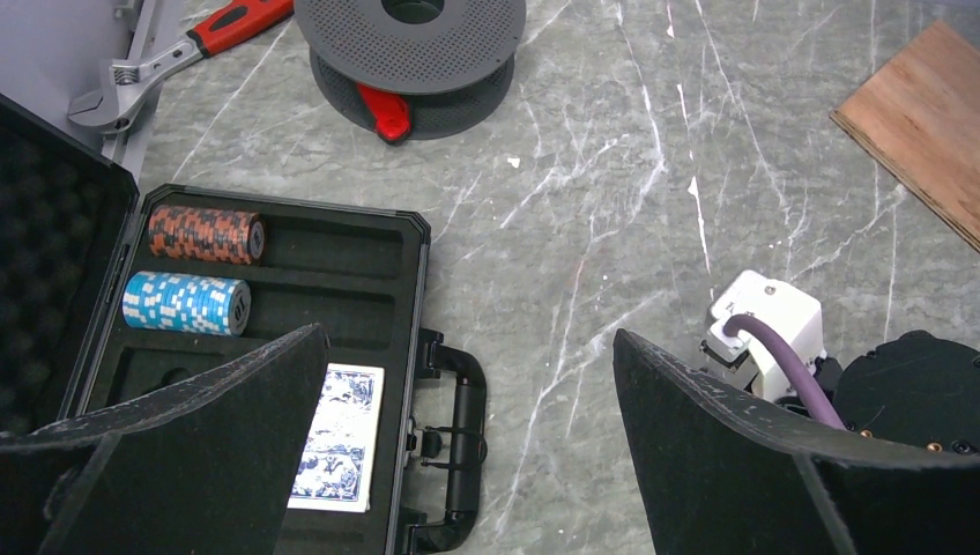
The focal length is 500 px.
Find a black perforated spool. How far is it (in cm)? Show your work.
Pixel: (430, 54)
Edges: (311, 47), (516, 47)
Apparent span = 516 - 311 = 205 px
True span ~ 17.0 cm
Depth = focal length * true span / apparent span = 500 * 17.0 / 205 = 41.5 cm
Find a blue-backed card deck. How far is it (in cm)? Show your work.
Pixel: (332, 486)
Edges: (327, 510), (345, 365)
Apparent span = sqrt((345 - 327)**2 + (510 - 365)**2) = 146 px
True span ~ 8.9 cm
Depth = focal length * true span / apparent span = 500 * 8.9 / 146 = 30.5 cm
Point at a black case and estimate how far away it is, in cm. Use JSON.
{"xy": [338, 276], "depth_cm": 35.9}
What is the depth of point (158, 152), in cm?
42.9
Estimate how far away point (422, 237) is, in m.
0.379
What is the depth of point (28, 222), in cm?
30.7
